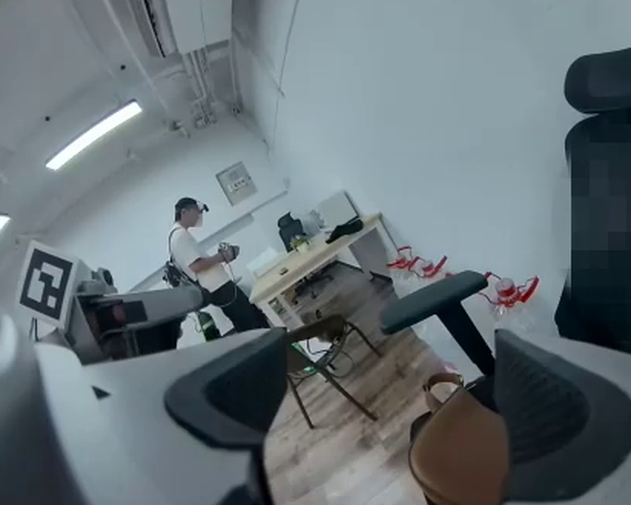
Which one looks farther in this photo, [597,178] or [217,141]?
[217,141]

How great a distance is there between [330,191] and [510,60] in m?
1.78

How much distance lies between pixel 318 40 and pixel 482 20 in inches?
38.19

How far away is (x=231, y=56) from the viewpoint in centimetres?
214.5

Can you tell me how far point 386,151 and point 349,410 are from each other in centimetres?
139.9

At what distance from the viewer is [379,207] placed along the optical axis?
1442 mm

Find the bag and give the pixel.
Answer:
(461, 455)

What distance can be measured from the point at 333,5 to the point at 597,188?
126.2 centimetres

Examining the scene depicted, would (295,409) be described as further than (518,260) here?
Yes

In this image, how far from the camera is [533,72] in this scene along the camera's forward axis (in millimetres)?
295

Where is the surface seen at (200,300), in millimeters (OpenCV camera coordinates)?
(-110, 46, 224)

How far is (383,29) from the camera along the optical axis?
2.038 ft

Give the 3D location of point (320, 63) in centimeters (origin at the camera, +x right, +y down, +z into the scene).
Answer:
(-3.9, -107.8, 111.1)

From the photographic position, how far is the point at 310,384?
158.6 cm

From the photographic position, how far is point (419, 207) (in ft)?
3.48

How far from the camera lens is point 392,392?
3.624ft

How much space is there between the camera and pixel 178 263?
1771 millimetres

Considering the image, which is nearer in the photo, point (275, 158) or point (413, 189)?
point (413, 189)
